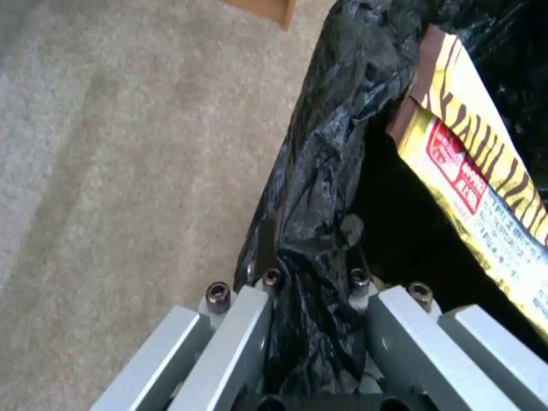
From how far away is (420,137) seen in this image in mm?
107

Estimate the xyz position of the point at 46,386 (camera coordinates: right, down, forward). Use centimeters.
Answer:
(-26.4, 15.4, 32.1)

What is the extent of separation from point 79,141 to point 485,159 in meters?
0.491

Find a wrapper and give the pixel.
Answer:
(485,194)

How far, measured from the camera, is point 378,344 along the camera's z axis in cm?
8.5

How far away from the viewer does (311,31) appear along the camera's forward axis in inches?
24.68

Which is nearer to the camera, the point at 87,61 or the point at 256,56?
the point at 87,61

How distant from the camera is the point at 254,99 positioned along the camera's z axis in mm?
526

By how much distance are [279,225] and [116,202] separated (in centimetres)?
38.0

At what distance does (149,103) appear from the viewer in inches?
18.43

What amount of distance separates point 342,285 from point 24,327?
411 millimetres

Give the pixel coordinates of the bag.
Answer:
(319,188)

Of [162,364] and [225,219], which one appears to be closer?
[162,364]

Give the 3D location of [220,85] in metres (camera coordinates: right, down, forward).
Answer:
(-0.101, -0.170, 0.516)

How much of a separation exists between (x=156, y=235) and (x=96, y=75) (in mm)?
238

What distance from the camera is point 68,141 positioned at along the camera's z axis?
41.5 centimetres

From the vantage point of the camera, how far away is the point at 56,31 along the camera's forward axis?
1.526 feet

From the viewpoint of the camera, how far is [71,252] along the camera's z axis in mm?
370
